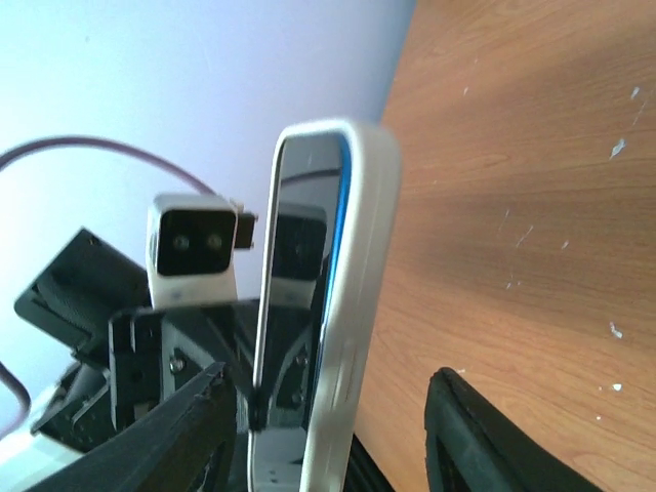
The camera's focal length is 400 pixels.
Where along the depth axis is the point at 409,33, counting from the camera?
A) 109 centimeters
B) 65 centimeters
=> B
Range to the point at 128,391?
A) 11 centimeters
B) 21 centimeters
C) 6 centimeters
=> B
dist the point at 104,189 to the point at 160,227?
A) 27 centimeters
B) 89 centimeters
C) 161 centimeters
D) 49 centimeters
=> D
